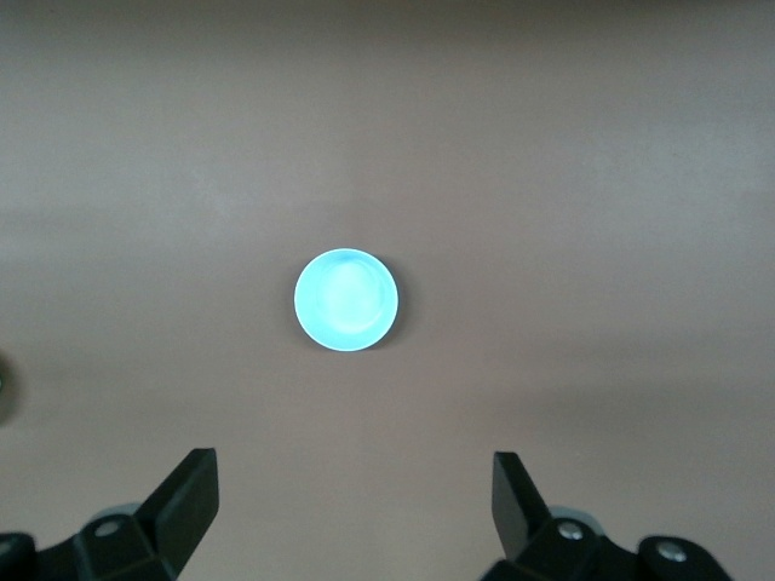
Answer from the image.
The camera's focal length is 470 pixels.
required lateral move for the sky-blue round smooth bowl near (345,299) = left
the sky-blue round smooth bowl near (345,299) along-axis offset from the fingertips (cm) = 42.0
